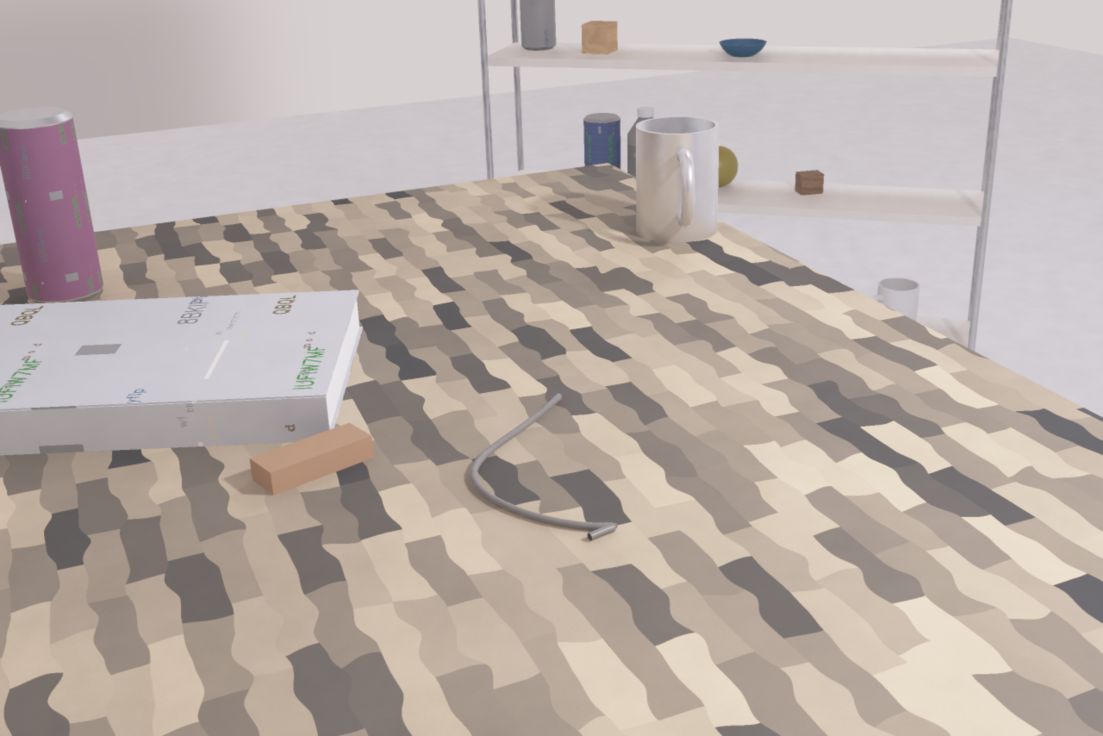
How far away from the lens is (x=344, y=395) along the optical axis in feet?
2.44

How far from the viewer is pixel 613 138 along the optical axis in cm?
222.5

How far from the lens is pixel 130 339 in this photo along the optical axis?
763 millimetres

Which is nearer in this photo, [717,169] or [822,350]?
[822,350]

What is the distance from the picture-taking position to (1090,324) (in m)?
2.88

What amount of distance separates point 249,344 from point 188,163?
161.83 inches

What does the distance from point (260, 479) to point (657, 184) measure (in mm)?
458

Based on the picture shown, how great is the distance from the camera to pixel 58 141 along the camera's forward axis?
863mm

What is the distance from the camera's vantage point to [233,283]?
93.6cm

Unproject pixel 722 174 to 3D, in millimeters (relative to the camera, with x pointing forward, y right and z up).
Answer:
(2192, 299, 338)

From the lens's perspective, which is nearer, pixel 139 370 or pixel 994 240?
pixel 139 370

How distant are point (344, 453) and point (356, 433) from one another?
0.051 feet

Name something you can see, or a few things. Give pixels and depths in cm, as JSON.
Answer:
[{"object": "block", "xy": [311, 458], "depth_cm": 64.1}, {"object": "can", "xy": [49, 205], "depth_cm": 87.2}]

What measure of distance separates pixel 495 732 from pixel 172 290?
56.6 cm

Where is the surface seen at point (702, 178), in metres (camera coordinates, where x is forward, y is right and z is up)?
(0.978, 0.118, 0.148)

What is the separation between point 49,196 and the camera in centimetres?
87.0

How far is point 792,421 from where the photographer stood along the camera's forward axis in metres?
0.69

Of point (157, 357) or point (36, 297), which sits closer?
point (157, 357)
